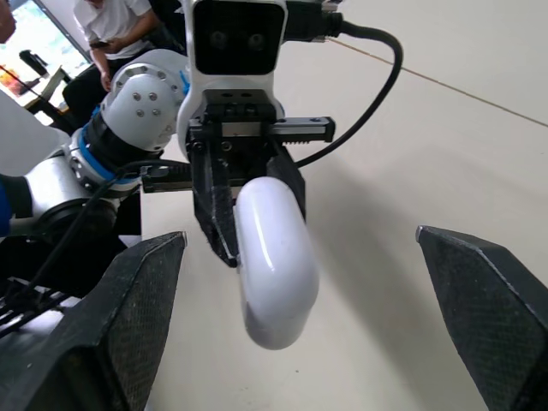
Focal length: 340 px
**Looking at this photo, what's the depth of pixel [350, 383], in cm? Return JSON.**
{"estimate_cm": 18.2}

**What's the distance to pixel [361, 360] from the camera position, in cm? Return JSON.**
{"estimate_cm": 18.7}

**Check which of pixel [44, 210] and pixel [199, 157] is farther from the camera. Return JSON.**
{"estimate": "pixel [44, 210]"}

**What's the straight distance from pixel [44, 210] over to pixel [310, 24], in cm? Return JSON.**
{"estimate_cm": 26.1}

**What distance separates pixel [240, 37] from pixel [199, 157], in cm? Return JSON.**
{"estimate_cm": 6.0}

